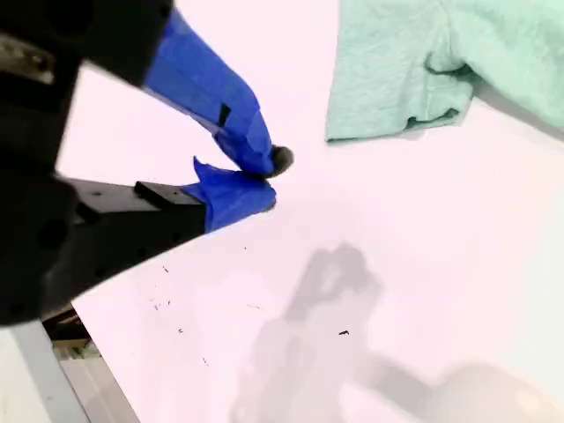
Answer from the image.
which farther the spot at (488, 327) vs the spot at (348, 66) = the spot at (348, 66)
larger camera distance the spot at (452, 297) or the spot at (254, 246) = the spot at (254, 246)
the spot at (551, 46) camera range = 12.2 centimeters
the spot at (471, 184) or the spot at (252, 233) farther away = the spot at (252, 233)
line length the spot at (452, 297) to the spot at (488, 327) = 1.5 centimeters
